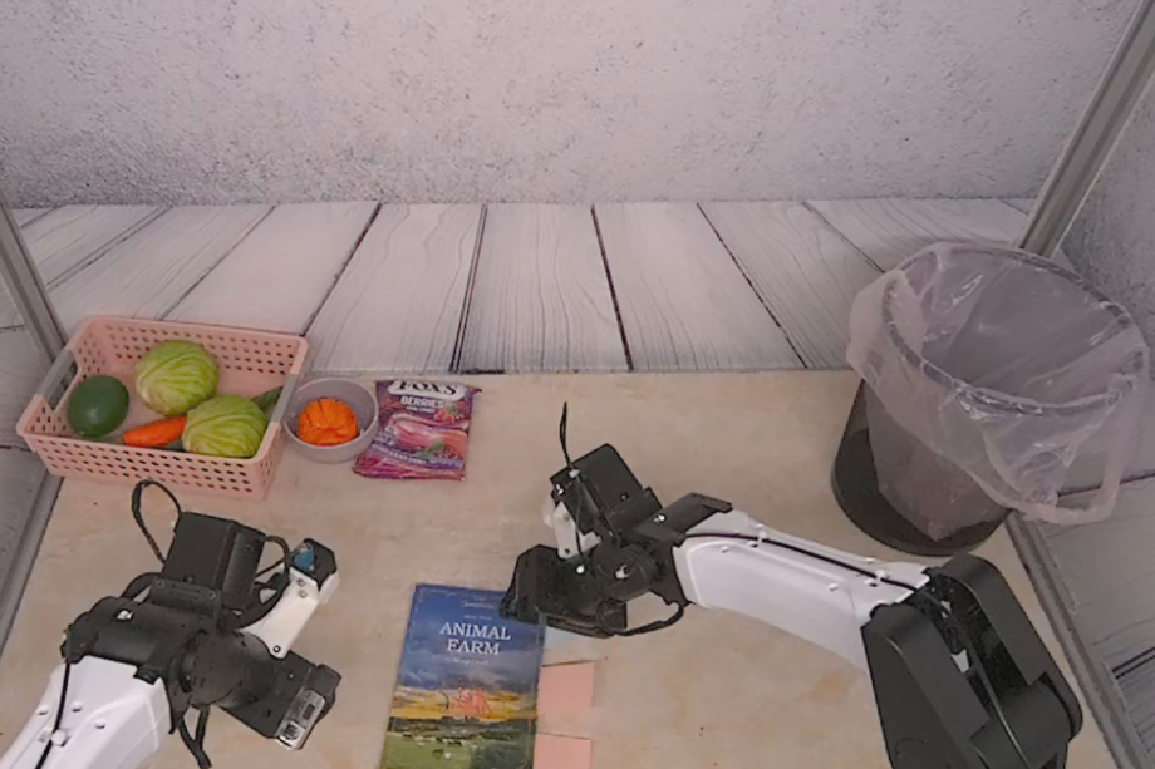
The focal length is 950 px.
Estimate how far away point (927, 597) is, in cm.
55.4
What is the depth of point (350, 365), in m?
1.26
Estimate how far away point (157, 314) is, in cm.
120.1
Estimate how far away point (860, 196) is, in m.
1.08
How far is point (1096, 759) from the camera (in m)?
0.91
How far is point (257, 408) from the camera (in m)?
1.13
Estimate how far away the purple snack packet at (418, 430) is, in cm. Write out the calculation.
Physical size ≈ 11.7 cm
Opposite edges: (369, 426), (466, 435)
Size in pixels = √((466 - 369)² + (435 - 426)²) = 97 px
Distance from the camera = focal length · physical size / size in pixels = 950 · 11.7 / 97 = 114.6 cm
